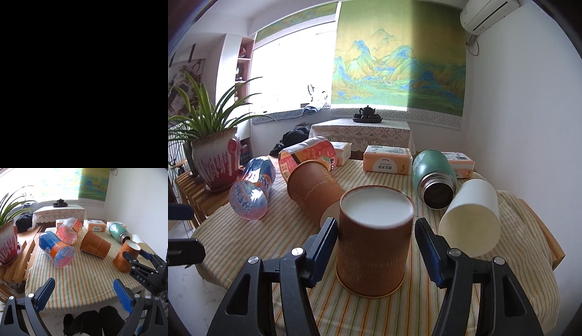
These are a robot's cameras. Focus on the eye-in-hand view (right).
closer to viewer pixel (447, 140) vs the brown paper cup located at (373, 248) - The brown paper cup located at (373, 248)
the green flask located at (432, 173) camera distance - 23 centimeters
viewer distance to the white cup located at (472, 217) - 14 centimeters
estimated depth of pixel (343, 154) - 39 centimeters
